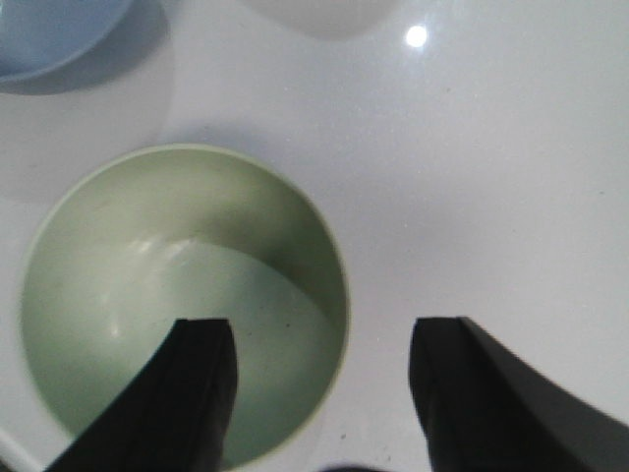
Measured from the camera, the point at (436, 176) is 244 mm away.
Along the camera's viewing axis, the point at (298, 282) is 224 mm out.
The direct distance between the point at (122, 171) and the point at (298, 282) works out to 90 mm.
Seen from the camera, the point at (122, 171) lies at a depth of 185 mm.
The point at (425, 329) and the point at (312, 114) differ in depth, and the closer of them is the point at (425, 329).
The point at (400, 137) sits 247 mm from the camera.
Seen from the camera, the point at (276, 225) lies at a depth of 206 mm.
